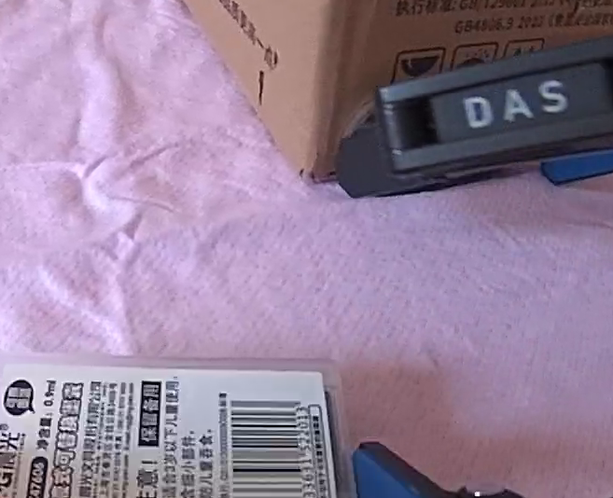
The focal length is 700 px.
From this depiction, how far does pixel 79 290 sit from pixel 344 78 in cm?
10.5

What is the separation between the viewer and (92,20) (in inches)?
12.51

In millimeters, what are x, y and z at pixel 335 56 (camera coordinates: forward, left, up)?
(209, -10, 59)

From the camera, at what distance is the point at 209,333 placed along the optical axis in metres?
0.20

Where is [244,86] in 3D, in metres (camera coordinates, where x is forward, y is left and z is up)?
(0.270, 0.023, 0.064)

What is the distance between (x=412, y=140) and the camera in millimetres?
144

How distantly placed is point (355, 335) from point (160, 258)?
0.211ft

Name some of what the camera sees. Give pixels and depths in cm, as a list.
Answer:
- flat case [158,473]: 14.0 cm
- towel [74,109]: 26.4 cm

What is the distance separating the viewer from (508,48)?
9.42 inches

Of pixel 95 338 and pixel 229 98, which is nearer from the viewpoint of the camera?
pixel 95 338

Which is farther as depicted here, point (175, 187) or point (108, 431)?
point (175, 187)

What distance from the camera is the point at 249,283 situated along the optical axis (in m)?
0.21

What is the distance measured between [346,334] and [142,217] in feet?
0.25

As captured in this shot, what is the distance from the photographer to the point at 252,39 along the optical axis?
0.824ft

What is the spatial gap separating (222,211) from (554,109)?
5.11 inches

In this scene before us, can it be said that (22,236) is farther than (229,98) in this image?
No

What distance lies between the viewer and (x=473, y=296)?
0.724 feet

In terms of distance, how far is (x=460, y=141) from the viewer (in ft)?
0.45
